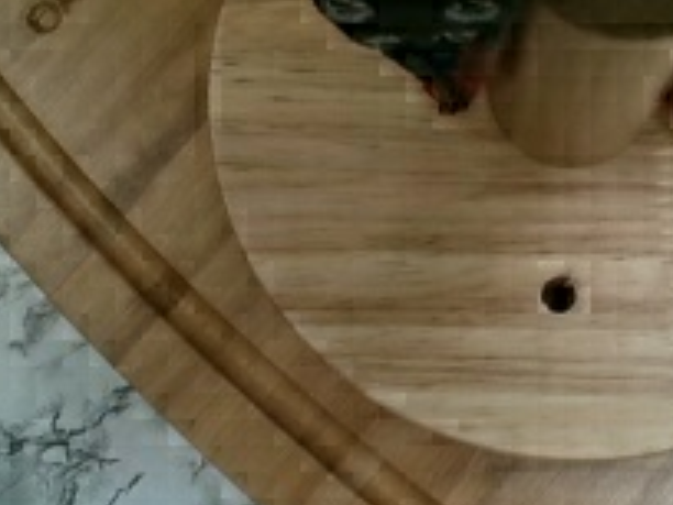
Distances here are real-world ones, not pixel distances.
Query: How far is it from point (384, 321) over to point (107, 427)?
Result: 8.4 cm
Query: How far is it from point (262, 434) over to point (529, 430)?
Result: 6.2 cm
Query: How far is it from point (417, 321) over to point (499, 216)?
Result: 2.5 cm
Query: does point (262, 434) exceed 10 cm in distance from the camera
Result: yes
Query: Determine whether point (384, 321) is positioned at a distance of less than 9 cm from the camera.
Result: no
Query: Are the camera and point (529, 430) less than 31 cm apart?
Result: yes
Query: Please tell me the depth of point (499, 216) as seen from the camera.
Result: 19.2 cm
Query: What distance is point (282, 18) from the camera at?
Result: 20.1 cm
